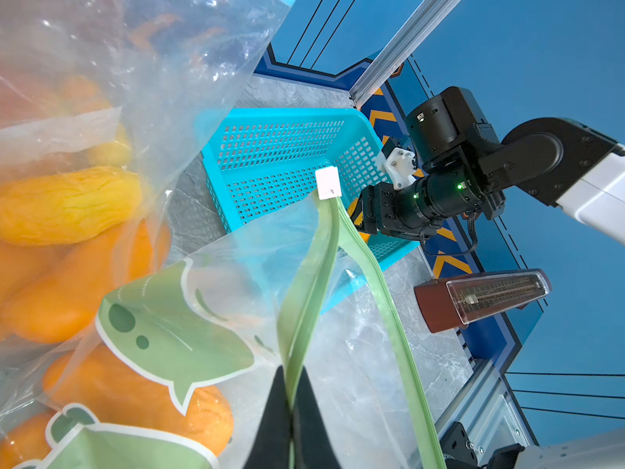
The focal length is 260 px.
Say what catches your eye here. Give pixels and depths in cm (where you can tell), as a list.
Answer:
- brown metronome (482, 296): 51.4 cm
- zip-top bag (177, 325)

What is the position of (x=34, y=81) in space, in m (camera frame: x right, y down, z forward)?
(-0.130, -0.067, 0.112)

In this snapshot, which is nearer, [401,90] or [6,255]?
[6,255]

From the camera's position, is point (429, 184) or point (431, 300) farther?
point (431, 300)

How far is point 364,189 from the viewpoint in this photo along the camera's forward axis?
0.398 metres

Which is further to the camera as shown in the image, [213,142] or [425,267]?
[425,267]

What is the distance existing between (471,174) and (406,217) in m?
0.096

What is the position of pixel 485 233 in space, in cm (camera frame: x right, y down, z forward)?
(38.9, -0.3, 62.7)

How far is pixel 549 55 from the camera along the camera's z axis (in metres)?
0.501

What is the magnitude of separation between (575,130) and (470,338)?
590 mm

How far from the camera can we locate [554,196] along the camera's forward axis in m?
0.245

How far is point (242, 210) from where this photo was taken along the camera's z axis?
40.4cm

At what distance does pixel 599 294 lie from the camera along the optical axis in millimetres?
515

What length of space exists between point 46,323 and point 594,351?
2.671ft

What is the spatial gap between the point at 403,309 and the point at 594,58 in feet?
1.663

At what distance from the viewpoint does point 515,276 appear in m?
0.482

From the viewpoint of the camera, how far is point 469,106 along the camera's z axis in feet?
0.924

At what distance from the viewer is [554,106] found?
508 mm
